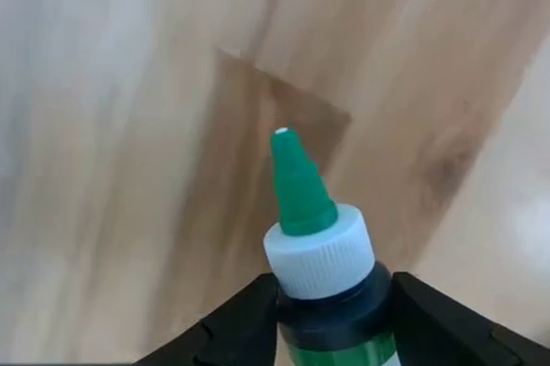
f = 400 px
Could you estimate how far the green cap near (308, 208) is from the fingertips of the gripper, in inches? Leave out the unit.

1.1

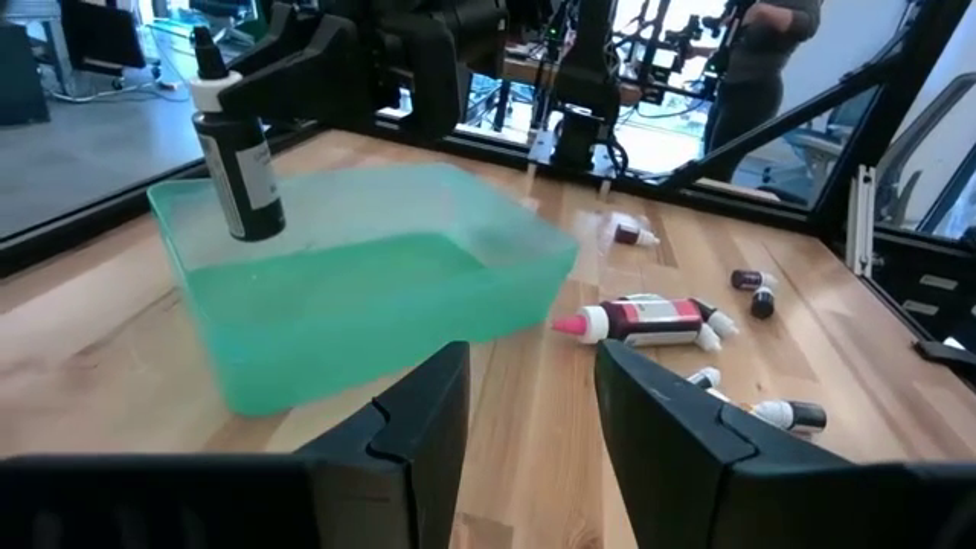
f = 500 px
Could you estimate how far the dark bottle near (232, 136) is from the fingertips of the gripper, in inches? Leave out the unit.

9.4

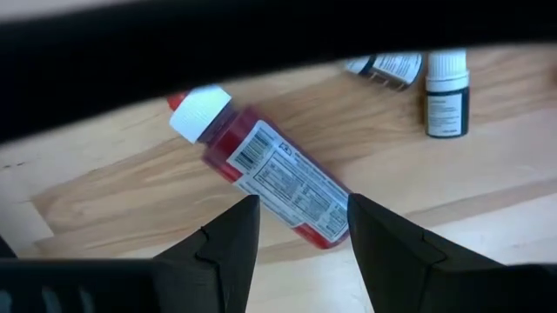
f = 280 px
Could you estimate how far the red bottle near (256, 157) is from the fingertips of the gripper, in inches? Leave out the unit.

1.2

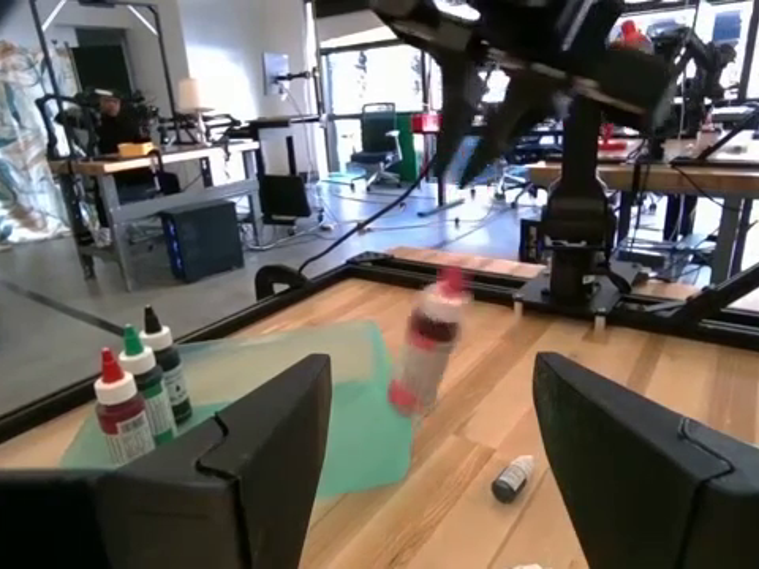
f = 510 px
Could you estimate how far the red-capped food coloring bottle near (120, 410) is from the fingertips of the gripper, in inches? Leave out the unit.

14.0

